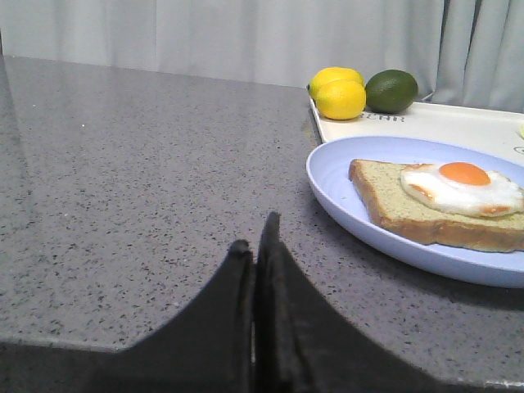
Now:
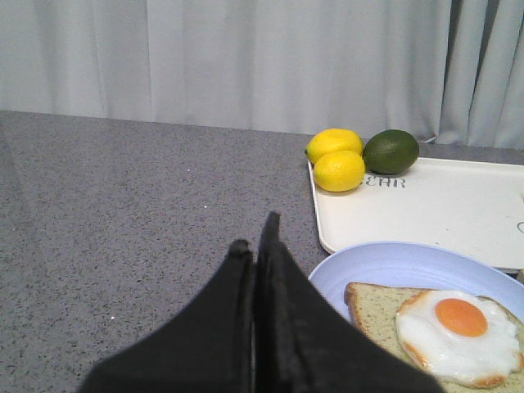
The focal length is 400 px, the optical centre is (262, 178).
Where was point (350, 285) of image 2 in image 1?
[355, 160]
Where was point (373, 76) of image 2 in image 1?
[373, 29]
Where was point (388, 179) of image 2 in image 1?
[388, 116]
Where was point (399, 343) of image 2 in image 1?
[404, 191]
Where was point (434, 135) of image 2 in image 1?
[431, 91]
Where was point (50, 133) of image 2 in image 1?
[55, 72]
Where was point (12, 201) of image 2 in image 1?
[19, 107]
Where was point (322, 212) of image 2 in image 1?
[326, 131]
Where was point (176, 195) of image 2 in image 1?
[181, 114]
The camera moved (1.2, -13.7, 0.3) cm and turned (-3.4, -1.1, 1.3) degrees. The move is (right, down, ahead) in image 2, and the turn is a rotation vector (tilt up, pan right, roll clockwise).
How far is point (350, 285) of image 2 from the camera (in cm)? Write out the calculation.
Same point in image 1: (355, 160)
Lens distortion: small
Corrected for the turn = (355, 160) rotated by (3.4, 1.1, -1.3) degrees = (363, 134)
Disparity in y = 134 − 285 = -151 px
Pixels from centre = 134 − 178 = -44 px
Depth = (focal length × move down − pixels from centre × move ahead) / disparity = (400 × (-13.7) − (-44) × 0.3) / (-151) = (-5480 − (-13.2)) / (-151) = -5466.8 / (-151) = 36.2 cm
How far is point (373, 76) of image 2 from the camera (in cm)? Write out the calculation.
Same point in image 1: (373, 29)
Lens distortion: small
Corrected for the turn = (373, 29) rotated by (3.4, 1.1, -1.3) degrees = (380, -2)
Disparity in y = -2 − 76 = -78 px
Pixels from centre = -2 − 178 = -180 px
Depth = (focal length × move down − pixels from centre × move ahead) / disparity = (400 × (-13.7) − (-180) × 0.3) / (-78) = (-5480 − (-54)) / (-78) = -5426 / (-78) = 69.6 cm
